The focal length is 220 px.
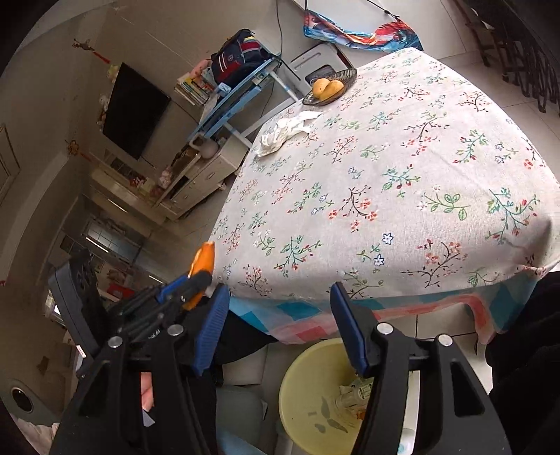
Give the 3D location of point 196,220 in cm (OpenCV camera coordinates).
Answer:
(-85.5, -15.1, 209.5)

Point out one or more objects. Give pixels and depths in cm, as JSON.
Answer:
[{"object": "bin", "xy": [308, 385], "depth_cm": 35.3}]

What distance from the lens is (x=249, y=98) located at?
3.469 feet

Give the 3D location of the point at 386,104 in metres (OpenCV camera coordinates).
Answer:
(0.155, -0.190, 0.243)

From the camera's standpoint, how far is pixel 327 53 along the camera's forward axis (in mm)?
898

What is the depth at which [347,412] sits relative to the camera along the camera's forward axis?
0.364m

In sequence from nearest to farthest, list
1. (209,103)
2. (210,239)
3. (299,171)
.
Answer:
(299,171) → (210,239) → (209,103)

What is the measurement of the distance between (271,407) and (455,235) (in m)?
0.710

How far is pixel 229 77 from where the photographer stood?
957mm

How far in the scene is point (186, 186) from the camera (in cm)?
202.1

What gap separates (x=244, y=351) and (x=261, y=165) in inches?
15.47

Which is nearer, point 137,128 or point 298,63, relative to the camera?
point 298,63

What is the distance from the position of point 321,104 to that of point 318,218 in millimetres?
301

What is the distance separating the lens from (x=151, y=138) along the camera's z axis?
2007 millimetres

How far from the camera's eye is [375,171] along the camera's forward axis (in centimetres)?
20.0

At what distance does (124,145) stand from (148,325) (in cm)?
292.5

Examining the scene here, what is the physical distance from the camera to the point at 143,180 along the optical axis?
264.8 cm

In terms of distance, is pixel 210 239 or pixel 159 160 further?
pixel 159 160
